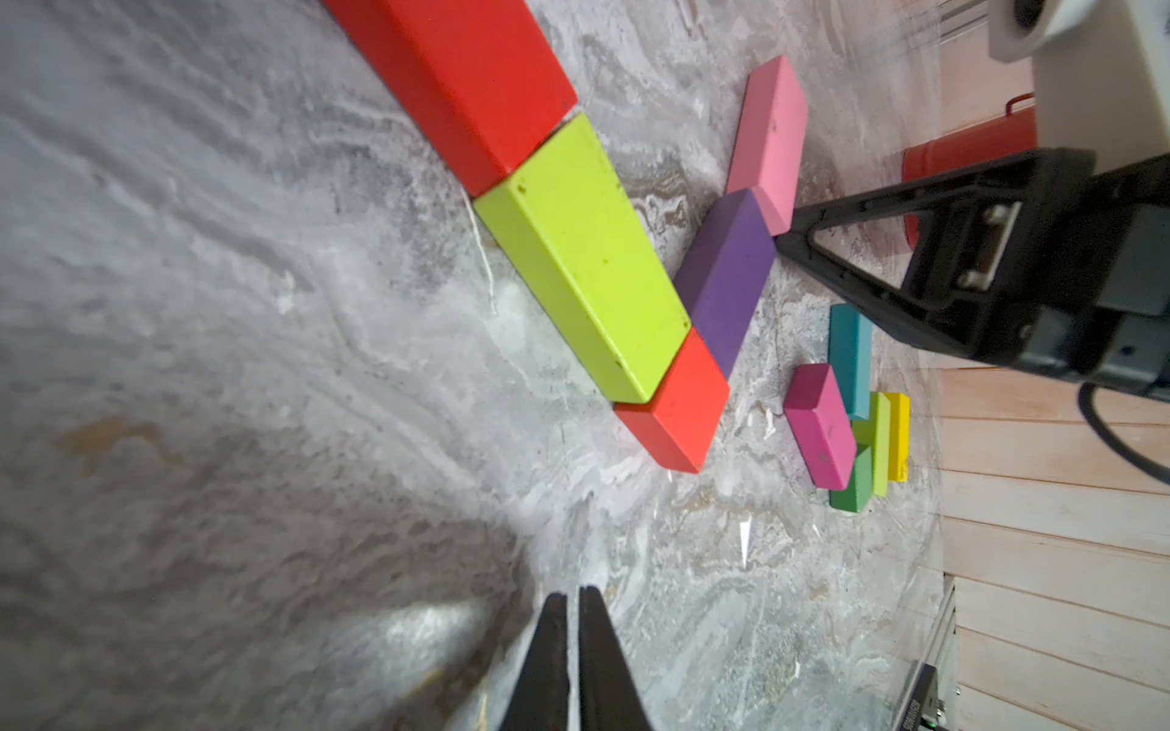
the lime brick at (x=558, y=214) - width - 1.2 inches
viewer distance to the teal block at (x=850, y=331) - 9.0 inches
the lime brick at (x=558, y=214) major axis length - 2.3 inches
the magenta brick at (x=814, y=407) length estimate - 2.6 inches
